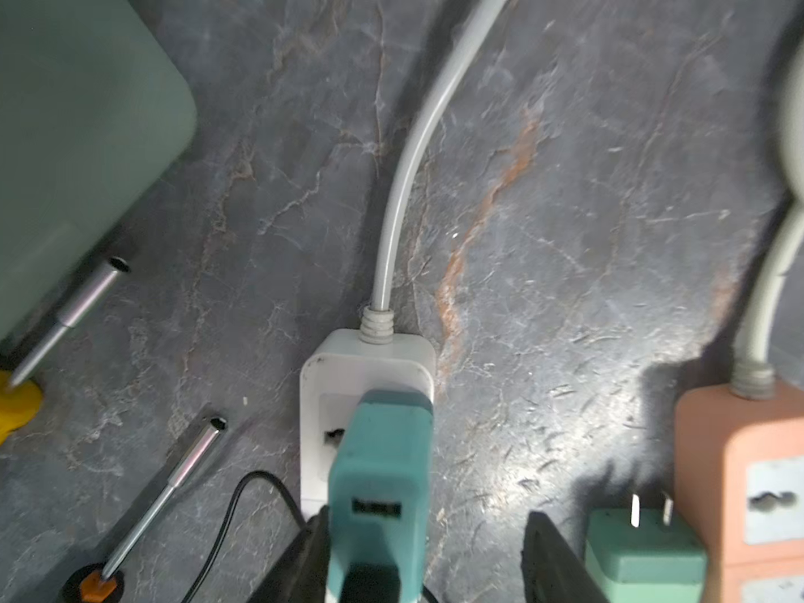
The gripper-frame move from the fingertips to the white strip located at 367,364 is 0.020m left, 0.018m up and 0.052m forward.
